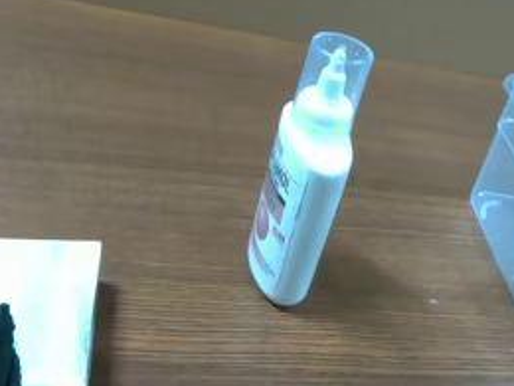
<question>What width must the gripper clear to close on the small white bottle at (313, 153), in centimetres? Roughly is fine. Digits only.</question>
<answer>4</answer>
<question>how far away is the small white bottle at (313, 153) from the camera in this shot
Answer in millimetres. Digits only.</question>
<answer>288</answer>
